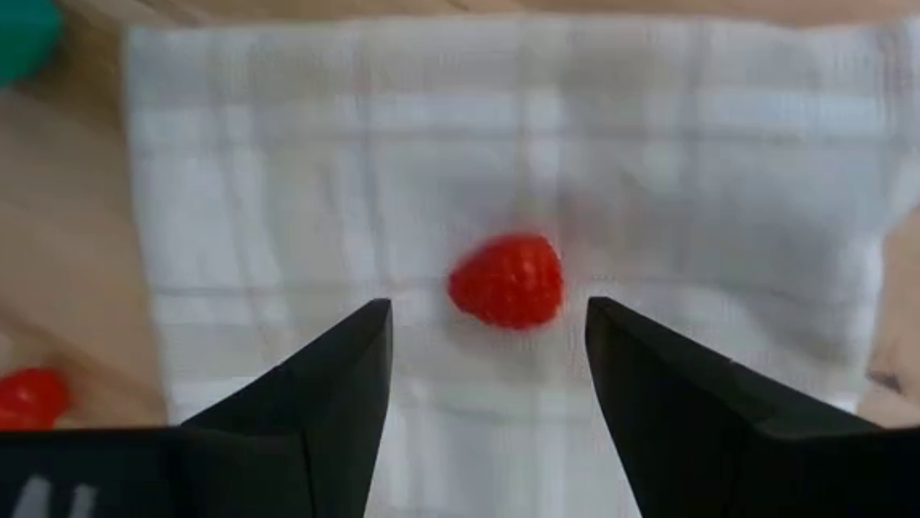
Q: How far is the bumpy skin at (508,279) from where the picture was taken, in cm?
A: about 12.2 centimeters
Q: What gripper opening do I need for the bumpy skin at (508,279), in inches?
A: about 1.1 inches
